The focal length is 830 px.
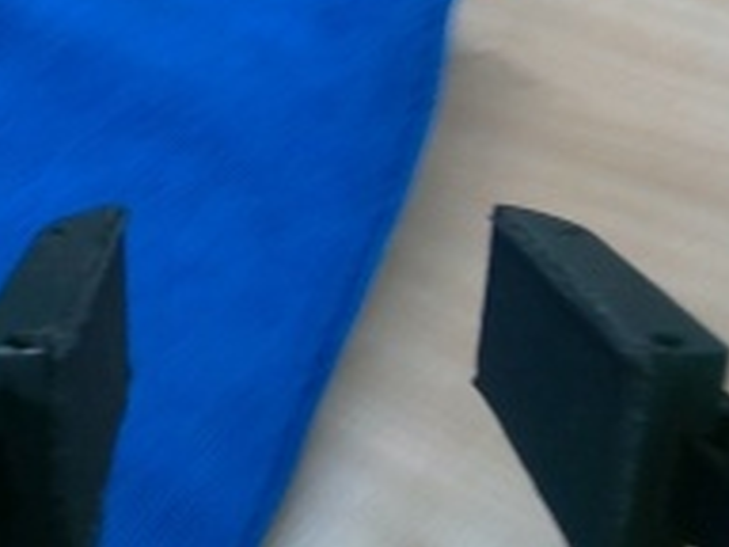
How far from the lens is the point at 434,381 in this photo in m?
0.168

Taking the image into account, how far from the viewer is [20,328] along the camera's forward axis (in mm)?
71

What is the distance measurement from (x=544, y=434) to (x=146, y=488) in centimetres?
8.8

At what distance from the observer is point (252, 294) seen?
174 millimetres

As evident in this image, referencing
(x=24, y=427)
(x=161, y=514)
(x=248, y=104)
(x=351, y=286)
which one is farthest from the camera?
(x=248, y=104)

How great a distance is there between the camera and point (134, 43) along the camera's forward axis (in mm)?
206

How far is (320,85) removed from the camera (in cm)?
20.3

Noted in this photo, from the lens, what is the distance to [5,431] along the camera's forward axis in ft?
0.226

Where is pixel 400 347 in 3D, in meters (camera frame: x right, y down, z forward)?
(0.007, 0.015, 0.171)

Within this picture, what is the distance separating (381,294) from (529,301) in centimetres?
8.6

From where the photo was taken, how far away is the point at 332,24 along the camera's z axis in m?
0.213

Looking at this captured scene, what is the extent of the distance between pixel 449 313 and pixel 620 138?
63mm

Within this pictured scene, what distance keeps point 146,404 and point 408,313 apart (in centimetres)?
5.6

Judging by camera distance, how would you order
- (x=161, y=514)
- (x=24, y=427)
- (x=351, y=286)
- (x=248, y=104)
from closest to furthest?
(x=24, y=427) < (x=161, y=514) < (x=351, y=286) < (x=248, y=104)

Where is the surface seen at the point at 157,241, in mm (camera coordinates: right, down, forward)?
(-46, -7, 178)

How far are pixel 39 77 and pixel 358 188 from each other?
0.284 feet

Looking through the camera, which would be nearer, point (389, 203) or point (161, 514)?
point (161, 514)

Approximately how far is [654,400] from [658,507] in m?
0.011

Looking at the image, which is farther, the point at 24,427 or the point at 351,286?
the point at 351,286

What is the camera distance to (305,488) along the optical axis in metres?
0.155

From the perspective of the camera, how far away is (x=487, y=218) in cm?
18.8

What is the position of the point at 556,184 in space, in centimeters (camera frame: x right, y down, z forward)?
(4.2, -2.1, 19.4)

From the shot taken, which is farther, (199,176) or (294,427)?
(199,176)
